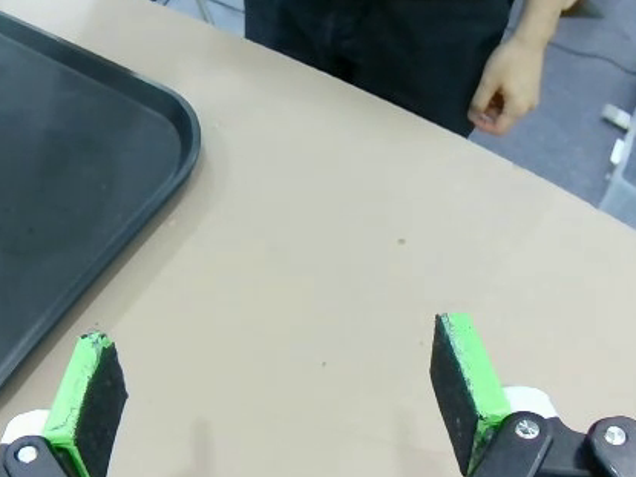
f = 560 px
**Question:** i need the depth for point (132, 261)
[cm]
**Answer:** approx. 30.3 centimetres

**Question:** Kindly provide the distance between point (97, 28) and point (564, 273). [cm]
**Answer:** approx. 41.6 centimetres

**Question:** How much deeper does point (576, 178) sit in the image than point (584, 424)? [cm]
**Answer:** approx. 126.4 centimetres

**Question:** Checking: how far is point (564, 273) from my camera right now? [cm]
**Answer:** approx. 30.7 centimetres

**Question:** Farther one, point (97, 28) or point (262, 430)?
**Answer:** point (97, 28)

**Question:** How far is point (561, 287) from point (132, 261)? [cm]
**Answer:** approx. 24.7 centimetres

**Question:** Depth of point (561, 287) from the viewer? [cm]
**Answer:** approx. 30.1 centimetres

